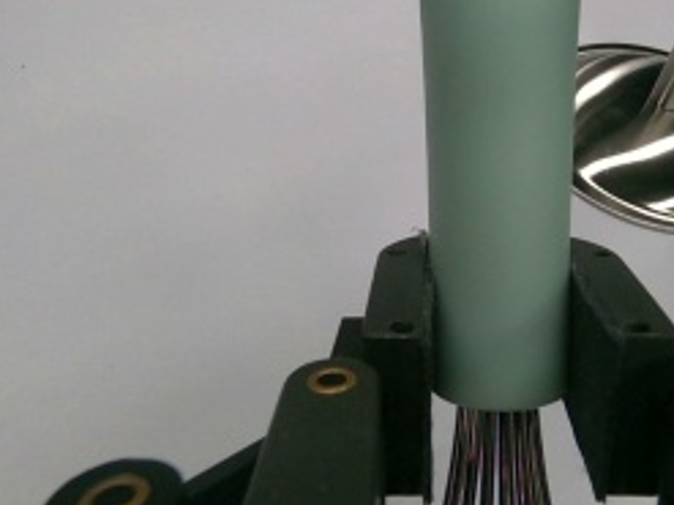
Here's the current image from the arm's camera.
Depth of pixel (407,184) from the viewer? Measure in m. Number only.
0.28
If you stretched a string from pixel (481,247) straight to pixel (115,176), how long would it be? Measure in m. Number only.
0.24
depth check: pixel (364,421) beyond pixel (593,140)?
no
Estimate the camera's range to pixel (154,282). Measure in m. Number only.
0.25
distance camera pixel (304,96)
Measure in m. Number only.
0.32
